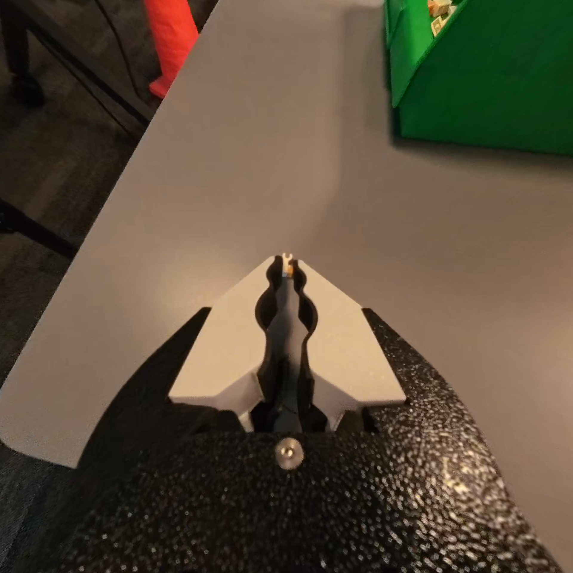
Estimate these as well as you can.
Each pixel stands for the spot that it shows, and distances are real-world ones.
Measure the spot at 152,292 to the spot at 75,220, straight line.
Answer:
Just about 46.3 in.
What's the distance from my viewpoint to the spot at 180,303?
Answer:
It's about 5.7 in away.
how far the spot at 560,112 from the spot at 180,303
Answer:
I get 10.6 in.
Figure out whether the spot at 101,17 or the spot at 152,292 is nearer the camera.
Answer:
It's the spot at 152,292.
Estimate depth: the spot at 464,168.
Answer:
Roughly 7.2 in from the viewpoint.
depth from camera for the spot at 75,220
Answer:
Maybe 38.6 in.
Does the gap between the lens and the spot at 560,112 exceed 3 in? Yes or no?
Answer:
Yes.
